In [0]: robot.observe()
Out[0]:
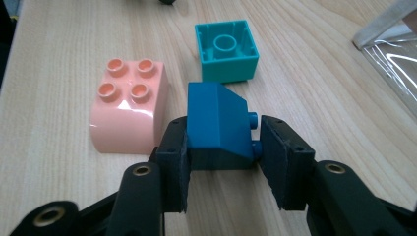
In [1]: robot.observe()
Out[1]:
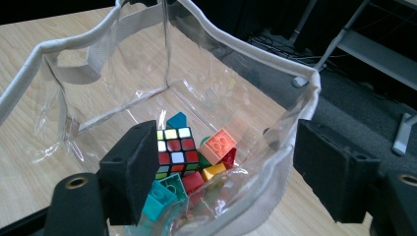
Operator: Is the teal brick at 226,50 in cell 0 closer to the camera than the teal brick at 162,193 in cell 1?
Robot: Yep.
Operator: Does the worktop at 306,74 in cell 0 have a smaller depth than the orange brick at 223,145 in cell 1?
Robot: Yep.
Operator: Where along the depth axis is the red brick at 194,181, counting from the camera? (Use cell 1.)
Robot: Roughly 27.9cm.
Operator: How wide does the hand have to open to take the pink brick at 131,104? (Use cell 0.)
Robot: Roughly 3.4cm.
